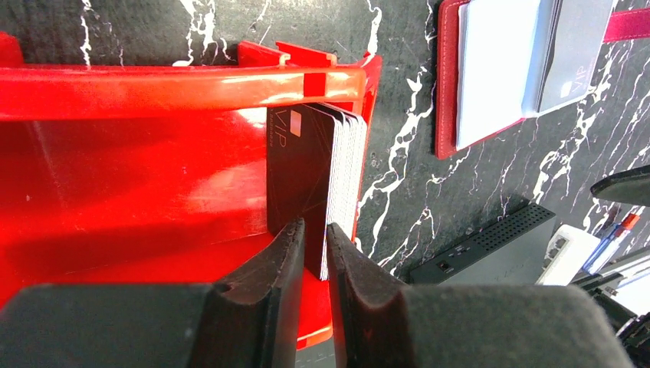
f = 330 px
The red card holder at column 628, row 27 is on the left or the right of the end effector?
Right, that's it.
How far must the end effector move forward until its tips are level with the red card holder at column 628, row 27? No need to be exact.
Around 17 centimetres to go.
